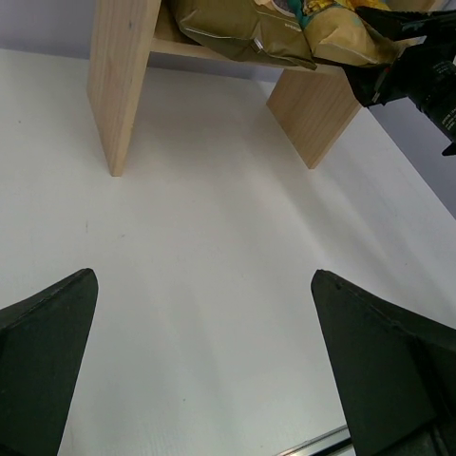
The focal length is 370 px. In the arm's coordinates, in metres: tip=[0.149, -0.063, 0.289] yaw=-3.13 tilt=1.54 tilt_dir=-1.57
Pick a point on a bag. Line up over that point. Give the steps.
Bag: pixel (245, 30)
Where the gripper would land: (115, 420)
Offset right in the picture ≈ 0.047 m
Offset up in the picture ≈ 0.329 m
Picture right, in the arm's axes = (cos(yaw), sin(yaw)) = (cos(-3.13), sin(-3.13)) = (-1.000, -0.012)
Picture up, in the arm's axes = (-sin(yaw), cos(yaw)) = (0.012, -1.000)
Move = offset right × picture right + offset up × picture up = 0.047 × (-1.000, -0.012) + 0.329 × (0.012, -1.000) = (-0.043, -0.330) m
New position = tip + move = (0.149, -0.063) + (-0.043, -0.330) = (0.106, -0.393) m
Length of the move = √((-0.043)² + (-0.330)²) = 0.333 m
Lined up already (within 0.02 m)? 0.333 ≥ 0.02, so no
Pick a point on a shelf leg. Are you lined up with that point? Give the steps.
Shelf leg: pixel (125, 23)
Where the gripper would land: (115, 420)
Offset right in the picture ≈ -0.077 m, after correcting for the viewing angle (in raw pixels, the point is right of the landing spot)
Offset up in the picture ≈ 0.367 m
Picture right, in the arm's axes = (cos(yaw), sin(yaw)) = (cos(-3.13), sin(-3.13)) = (-1.000, -0.012)
Picture up, in the arm's axes = (-sin(yaw), cos(yaw)) = (0.012, -1.000)
Move = offset right × picture right + offset up × picture up = -0.077 × (-1.000, -0.012) + 0.367 × (0.012, -1.000) = (0.081, -0.366) m
New position = tip + move = (0.149, -0.063) + (0.081, -0.366) = (0.230, -0.429) m
Length of the move = √(0.081² + (-0.366)²) = 0.375 m
Lined up (within 0.02 m)? 0.375 ≥ 0.02, so no
